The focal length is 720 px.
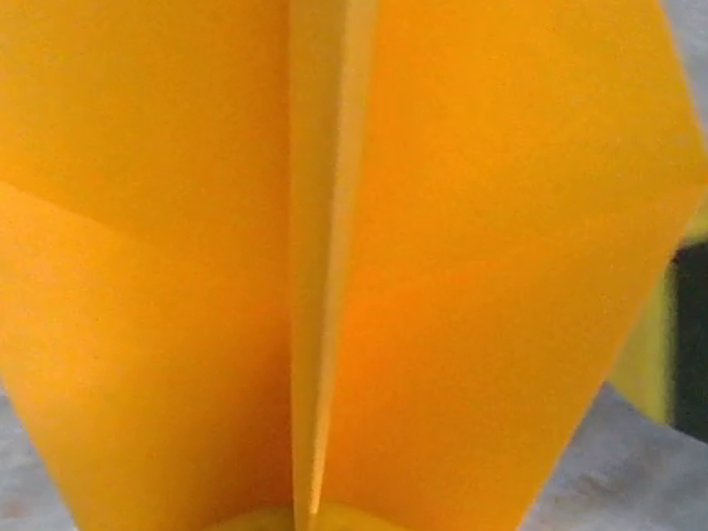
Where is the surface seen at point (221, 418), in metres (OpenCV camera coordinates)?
(-0.015, 0.017, 0.080)

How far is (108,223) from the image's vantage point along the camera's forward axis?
7.0cm

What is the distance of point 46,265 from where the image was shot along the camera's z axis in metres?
0.07

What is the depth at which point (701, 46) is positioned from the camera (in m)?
0.23

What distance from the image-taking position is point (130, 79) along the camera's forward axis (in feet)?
0.22

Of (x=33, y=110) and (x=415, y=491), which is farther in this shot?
(x=415, y=491)

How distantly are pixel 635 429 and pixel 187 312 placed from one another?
190 mm

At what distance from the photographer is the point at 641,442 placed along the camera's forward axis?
0.751 ft

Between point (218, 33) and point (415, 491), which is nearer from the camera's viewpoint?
point (218, 33)

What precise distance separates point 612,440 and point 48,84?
201 millimetres

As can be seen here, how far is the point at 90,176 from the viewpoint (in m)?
0.07

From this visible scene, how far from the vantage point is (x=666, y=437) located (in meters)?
0.23

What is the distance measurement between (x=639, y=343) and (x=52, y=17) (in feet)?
0.40

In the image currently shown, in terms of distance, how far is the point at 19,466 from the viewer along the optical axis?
142 millimetres

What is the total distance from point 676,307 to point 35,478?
0.13 metres

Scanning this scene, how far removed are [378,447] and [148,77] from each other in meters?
0.05

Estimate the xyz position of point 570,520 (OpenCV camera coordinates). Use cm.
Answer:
(6.3, 7.5, 21.6)

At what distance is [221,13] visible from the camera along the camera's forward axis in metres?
0.07

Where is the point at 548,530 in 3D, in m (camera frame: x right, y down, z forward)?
(0.056, 0.077, 0.212)
